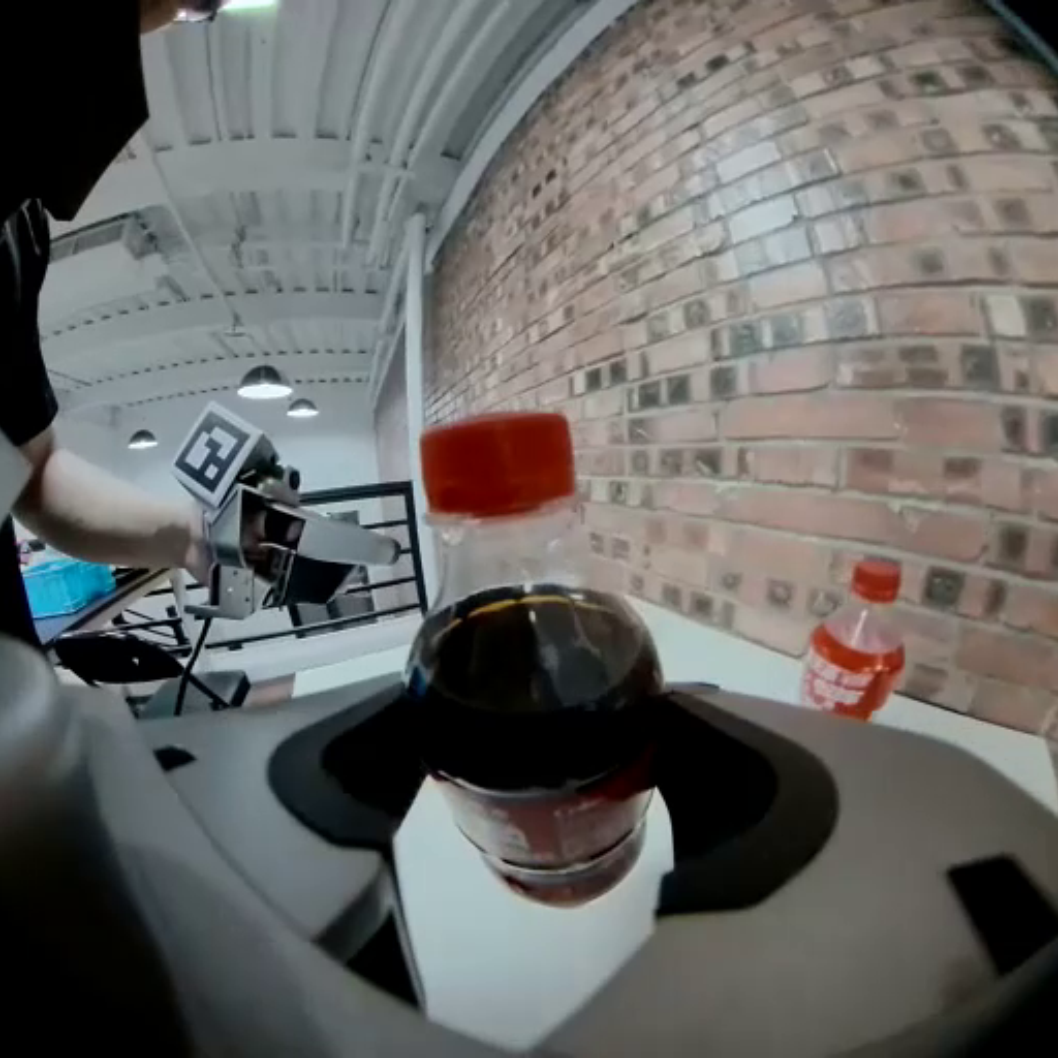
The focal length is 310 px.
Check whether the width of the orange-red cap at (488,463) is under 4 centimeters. yes
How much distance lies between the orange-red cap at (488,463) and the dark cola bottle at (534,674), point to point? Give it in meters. 0.054 meters
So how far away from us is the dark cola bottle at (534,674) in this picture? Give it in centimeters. 7.5 centimeters
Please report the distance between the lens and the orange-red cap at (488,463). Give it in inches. 2.8 inches
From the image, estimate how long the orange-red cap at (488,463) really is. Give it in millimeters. 37 millimeters
